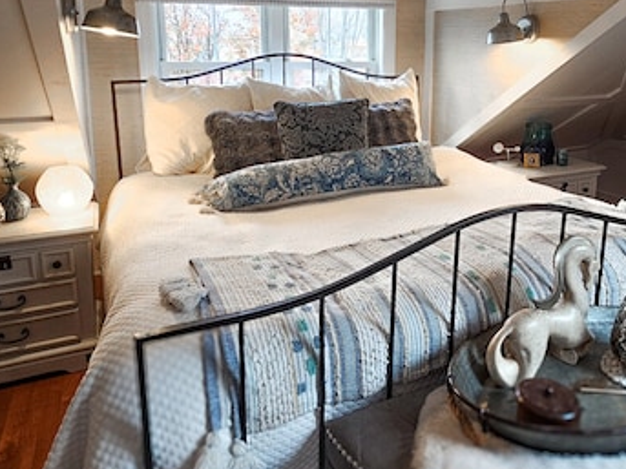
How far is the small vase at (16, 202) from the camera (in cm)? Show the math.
Opposite edges: (15, 181), (15, 222)
Physical span ≈ 16.2 cm
Span in pixels = 222 - 181 = 41 px
Focal length ≈ 660 px
Depth = focal length * physical span / span in pixels = 660 * 16.2 / 41 = 260.8 cm
